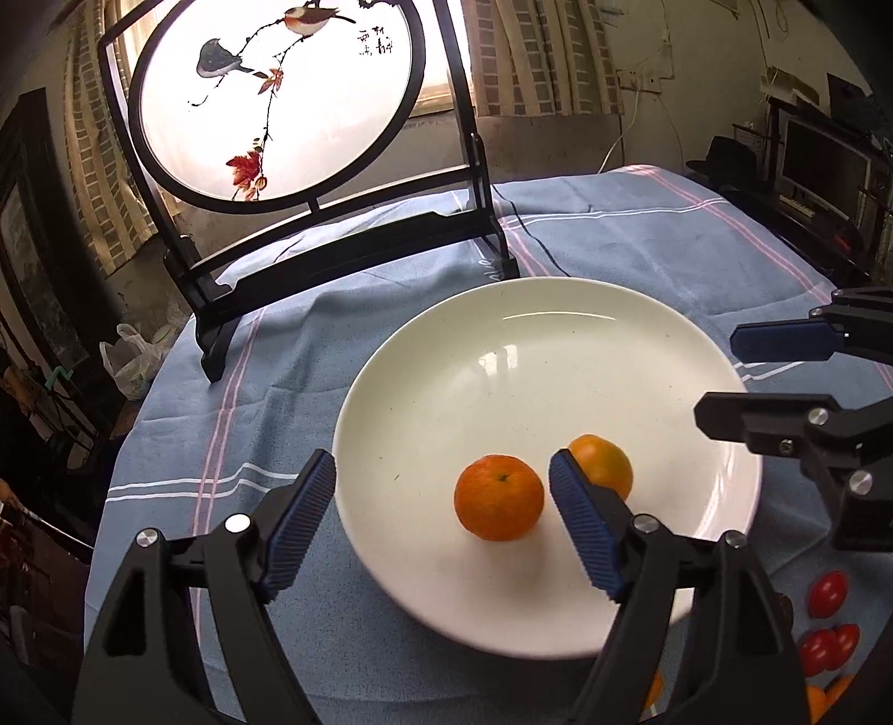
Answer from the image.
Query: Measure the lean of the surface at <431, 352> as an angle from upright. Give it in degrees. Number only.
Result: 54
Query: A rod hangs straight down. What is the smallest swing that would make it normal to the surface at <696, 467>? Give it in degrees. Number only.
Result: 10
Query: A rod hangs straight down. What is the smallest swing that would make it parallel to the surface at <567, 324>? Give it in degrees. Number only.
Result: 65
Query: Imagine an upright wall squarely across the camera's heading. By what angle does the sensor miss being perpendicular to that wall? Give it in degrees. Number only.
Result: 46
